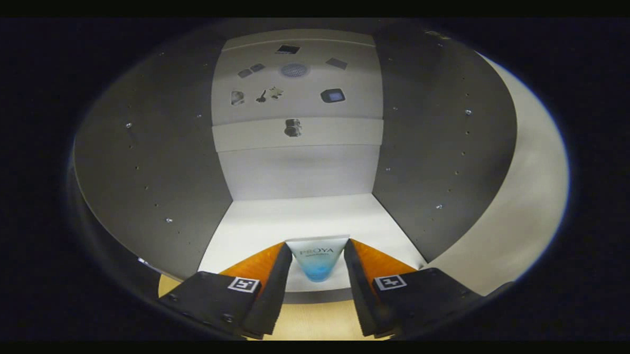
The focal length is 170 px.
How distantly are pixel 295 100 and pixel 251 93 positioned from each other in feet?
0.323

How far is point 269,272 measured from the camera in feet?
0.291

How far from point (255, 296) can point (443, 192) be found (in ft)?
0.772

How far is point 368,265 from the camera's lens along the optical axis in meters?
0.093

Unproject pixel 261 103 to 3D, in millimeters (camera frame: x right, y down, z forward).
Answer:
(-113, -182, 327)

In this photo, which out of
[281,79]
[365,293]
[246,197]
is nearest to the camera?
[365,293]

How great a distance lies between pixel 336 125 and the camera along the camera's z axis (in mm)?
361

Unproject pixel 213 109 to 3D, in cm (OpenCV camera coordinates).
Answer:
(-22.9, -18.0, 31.7)

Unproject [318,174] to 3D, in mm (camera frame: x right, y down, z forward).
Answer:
(8, -6, 418)

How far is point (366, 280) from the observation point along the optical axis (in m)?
0.076

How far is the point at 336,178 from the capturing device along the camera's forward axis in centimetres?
42.6

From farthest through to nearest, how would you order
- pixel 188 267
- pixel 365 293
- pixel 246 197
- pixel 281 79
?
pixel 246 197 → pixel 281 79 → pixel 188 267 → pixel 365 293

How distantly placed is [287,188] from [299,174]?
2.05 inches

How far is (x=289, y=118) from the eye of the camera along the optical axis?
0.348 m

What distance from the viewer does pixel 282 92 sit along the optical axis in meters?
0.321

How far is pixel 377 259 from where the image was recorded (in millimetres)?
99

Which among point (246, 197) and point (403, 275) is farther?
point (246, 197)

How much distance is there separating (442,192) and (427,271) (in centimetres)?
16.1

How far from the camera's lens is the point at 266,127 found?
0.353 meters

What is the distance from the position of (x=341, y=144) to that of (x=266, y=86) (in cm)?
22.5

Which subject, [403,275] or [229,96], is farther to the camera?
[229,96]

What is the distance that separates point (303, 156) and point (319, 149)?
4.1cm

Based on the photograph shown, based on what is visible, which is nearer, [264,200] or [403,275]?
[403,275]
